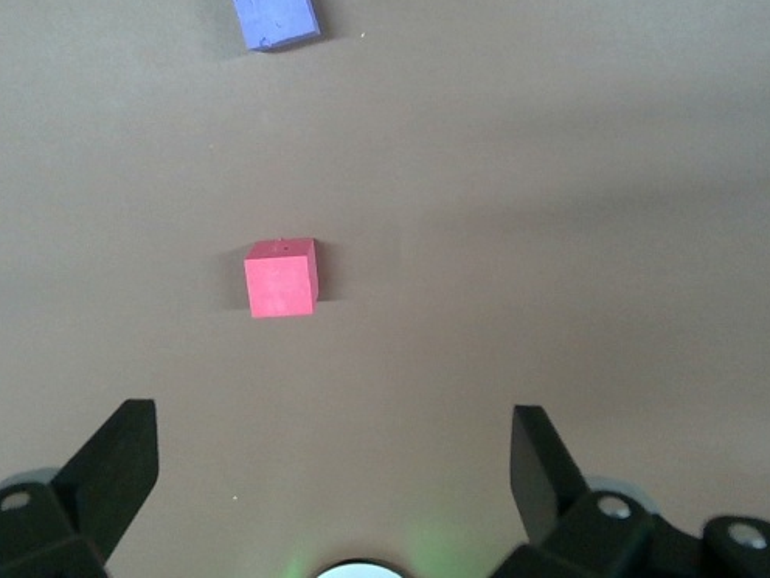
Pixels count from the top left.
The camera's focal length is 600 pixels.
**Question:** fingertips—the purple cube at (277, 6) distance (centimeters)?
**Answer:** It's 42.6 centimetres.

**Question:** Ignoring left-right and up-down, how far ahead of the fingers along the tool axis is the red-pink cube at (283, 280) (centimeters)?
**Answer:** About 40.1 centimetres along the axis.

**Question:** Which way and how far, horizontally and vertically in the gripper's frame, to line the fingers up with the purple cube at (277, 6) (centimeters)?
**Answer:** Aligning the claw with the purple cube at (277, 6) in gripper coordinates takes 7.2 centimetres left and 20.5 centimetres up.

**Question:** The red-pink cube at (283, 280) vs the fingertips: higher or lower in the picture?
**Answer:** In the picture, the red-pink cube at (283, 280) appears higher than the fingertips.

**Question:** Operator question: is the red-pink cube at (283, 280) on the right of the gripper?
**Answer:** No

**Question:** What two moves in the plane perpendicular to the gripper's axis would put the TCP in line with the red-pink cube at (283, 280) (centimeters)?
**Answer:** Move the gripper 7.5 centimetres left and 3.8 centimetres down.

